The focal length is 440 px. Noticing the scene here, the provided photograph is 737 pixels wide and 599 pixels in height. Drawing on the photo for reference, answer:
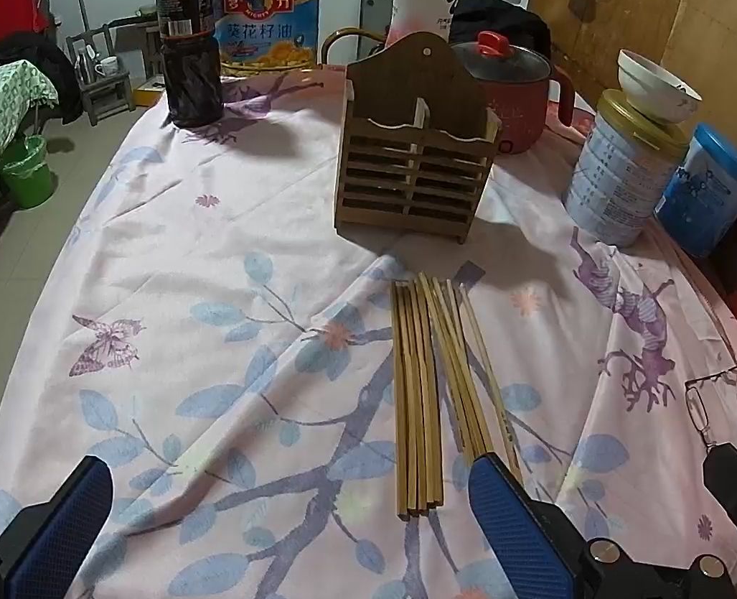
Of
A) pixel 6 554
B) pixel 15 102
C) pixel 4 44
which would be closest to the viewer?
pixel 6 554

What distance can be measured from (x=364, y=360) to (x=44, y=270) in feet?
4.815

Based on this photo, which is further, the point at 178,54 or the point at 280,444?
the point at 178,54

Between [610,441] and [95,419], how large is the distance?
0.432 metres

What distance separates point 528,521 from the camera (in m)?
0.085

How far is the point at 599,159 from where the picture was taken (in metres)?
0.480

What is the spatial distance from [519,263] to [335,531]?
33.1cm

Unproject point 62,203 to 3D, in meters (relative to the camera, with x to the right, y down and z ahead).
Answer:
(-1.251, -0.435, 1.495)

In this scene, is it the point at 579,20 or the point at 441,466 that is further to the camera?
the point at 579,20

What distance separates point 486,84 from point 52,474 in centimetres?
60.8

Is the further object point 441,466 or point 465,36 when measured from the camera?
point 465,36

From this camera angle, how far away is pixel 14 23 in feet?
4.936

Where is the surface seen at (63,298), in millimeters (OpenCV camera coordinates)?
(-279, -6, 338)

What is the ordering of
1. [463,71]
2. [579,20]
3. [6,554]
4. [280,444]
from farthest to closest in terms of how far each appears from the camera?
[579,20]
[463,71]
[280,444]
[6,554]

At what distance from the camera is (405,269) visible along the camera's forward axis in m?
0.427

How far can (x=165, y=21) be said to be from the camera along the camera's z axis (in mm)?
437

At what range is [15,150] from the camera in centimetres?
132.9

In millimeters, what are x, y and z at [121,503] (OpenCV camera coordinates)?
(-165, 139, 243)

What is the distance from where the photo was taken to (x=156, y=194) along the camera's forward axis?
0.450m

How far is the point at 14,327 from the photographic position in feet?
3.609

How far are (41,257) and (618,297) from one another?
5.621 ft

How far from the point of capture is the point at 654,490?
0.313m

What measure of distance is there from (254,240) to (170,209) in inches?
4.23
